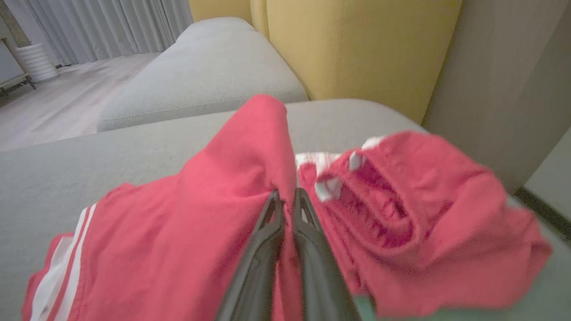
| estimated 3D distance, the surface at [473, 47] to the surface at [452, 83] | 0.09 m. |
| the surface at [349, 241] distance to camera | 0.17 m. |
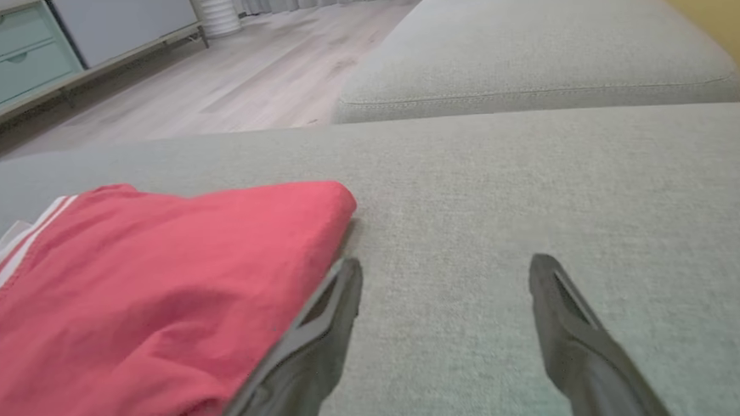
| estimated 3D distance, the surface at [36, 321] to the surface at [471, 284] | 0.20 m. |
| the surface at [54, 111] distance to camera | 2.38 m. |
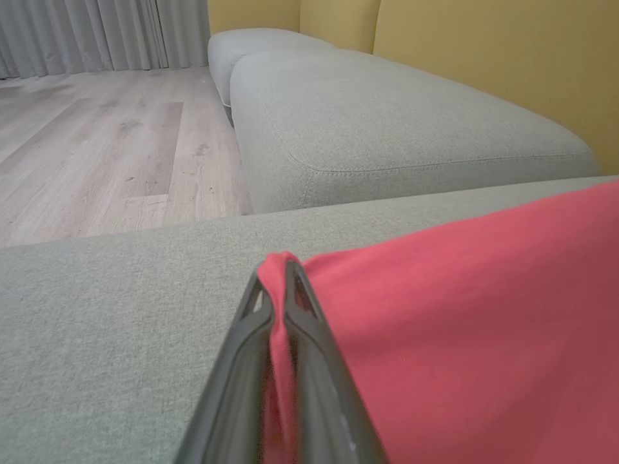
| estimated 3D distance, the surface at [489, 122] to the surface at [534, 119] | 0.11 m. |
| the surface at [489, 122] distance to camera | 0.56 m. |
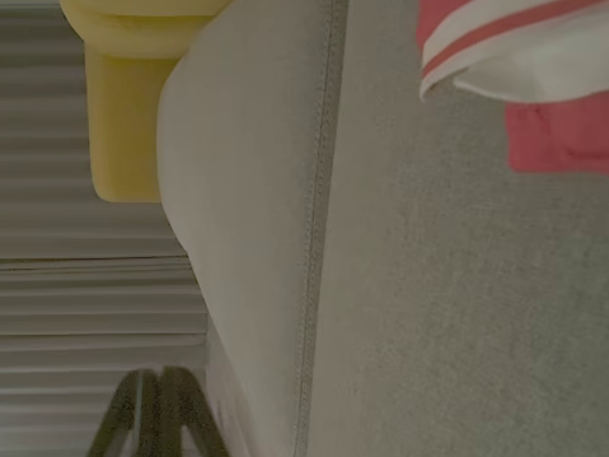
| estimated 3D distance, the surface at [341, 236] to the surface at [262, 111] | 0.32 m. |
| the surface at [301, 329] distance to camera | 0.62 m. |
